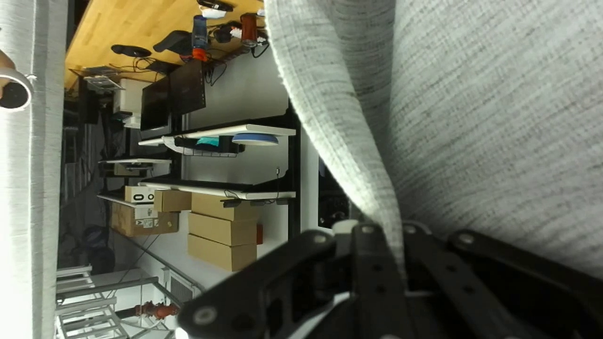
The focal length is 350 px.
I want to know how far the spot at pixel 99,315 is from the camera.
2.51 meters
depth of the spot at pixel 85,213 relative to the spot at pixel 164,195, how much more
1.88 meters
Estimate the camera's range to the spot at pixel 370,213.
0.13 meters
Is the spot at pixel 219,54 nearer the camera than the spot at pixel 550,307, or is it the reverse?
the spot at pixel 550,307
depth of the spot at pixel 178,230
3.20 meters
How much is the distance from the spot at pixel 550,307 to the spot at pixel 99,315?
3.04 meters
